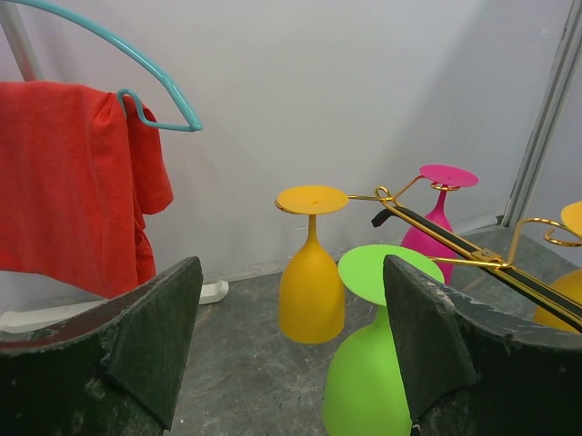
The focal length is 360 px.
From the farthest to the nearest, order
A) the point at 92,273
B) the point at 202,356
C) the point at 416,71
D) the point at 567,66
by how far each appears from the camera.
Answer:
the point at 567,66 > the point at 416,71 > the point at 202,356 > the point at 92,273

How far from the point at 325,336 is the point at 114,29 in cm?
48.4

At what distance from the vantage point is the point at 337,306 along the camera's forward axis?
404 millimetres

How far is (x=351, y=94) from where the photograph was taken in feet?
2.023

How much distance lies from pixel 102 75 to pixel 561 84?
0.883m

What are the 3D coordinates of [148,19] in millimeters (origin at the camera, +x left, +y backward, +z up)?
(201, -477, 269)

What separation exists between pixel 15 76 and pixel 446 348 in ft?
1.934

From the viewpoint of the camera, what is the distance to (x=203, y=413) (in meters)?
0.463

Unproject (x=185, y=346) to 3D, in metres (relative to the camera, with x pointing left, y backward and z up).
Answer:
(0.039, -0.125, -0.046)

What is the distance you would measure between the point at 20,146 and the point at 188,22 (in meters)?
0.277

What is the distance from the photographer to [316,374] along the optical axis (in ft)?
1.694

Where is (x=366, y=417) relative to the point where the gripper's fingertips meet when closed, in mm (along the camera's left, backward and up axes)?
(-57, -125, -137)

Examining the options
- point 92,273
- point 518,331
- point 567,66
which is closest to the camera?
point 518,331

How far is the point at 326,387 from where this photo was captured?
0.313 meters

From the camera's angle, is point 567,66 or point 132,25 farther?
point 567,66

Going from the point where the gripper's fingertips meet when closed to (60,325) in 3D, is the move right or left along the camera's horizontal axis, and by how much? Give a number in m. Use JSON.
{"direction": "left", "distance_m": 0.053}

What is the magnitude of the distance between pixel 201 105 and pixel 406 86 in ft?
1.208

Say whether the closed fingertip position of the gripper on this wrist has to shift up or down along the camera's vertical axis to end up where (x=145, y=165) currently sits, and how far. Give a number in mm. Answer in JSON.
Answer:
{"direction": "up", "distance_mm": 71}

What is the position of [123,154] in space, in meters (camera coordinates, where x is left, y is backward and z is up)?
(0.160, -0.325, 0.058)

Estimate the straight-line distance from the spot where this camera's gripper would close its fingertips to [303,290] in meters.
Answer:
0.250

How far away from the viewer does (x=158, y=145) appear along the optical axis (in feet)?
1.156

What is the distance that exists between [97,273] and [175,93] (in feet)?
0.714

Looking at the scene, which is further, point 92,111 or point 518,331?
point 92,111

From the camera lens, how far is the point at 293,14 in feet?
1.734

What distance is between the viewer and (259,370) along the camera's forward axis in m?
0.522

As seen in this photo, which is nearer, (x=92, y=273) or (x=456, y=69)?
(x=92, y=273)

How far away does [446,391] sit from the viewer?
0.087 metres
